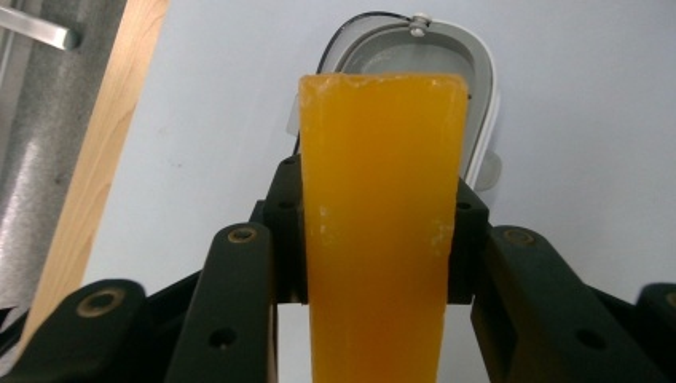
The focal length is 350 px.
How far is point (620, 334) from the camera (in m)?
0.052
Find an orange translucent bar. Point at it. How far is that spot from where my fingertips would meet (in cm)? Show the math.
Where the fingertips would meet: pixel (353, 176), depth ≈ 10.8 cm
Orange translucent bar: pixel (383, 120), depth ≈ 6.9 cm
Ahead = object depth - fingertip depth = 6.9 - 10.8 = -3.9 cm
Right of the fingertips ≈ 0.4 cm
Down from the fingertips ≈ -1.0 cm
Straight-line distance = √(ahead² + right² + down²) = √((-3.9)² + 0.4² + (-1.0)²) = 4.0 cm
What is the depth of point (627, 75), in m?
0.189
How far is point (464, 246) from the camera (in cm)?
8.3
